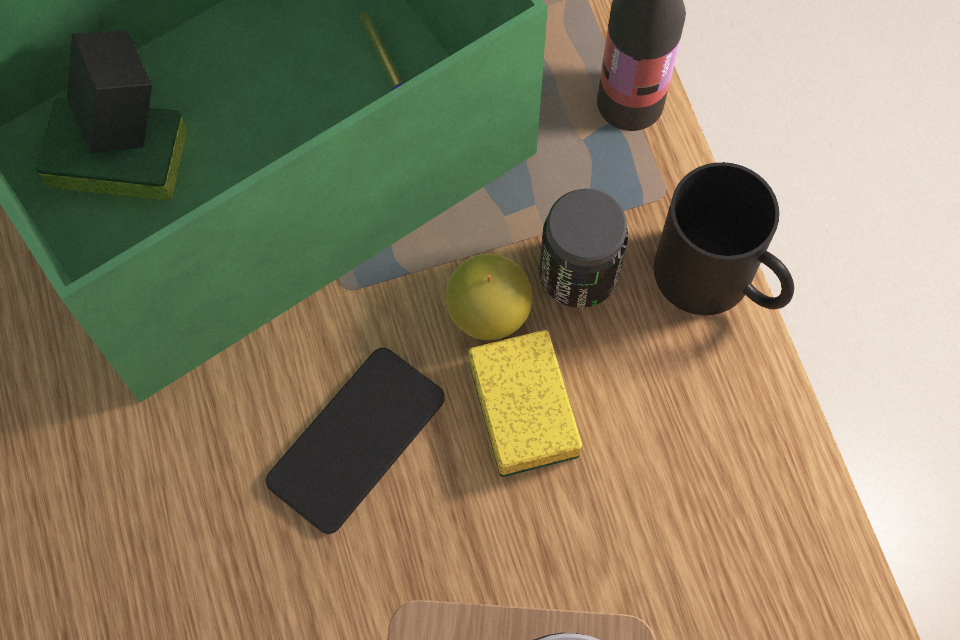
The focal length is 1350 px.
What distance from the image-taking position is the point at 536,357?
1079 mm

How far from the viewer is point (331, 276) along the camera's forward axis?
112.7cm

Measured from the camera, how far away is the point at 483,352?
3.546ft

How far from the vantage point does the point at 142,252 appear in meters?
0.908

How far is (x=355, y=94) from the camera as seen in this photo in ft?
3.940

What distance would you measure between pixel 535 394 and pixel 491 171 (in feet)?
0.684

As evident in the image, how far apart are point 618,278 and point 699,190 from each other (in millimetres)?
99

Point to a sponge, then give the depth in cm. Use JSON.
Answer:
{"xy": [113, 167], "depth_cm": 113.7}

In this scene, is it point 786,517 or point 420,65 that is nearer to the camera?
point 786,517

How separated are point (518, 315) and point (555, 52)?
0.924 feet

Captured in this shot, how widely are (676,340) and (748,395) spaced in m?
0.074

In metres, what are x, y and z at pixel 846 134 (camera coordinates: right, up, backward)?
(0.525, 0.265, -1.925)

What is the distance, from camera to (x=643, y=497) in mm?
1069

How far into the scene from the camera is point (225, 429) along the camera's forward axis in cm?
109.0

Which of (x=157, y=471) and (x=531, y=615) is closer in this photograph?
(x=531, y=615)

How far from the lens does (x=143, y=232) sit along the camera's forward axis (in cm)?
115.1

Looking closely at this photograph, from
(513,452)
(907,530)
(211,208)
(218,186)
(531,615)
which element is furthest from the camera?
(907,530)

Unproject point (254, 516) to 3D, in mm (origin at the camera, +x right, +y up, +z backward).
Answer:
(-178, -155, -1064)
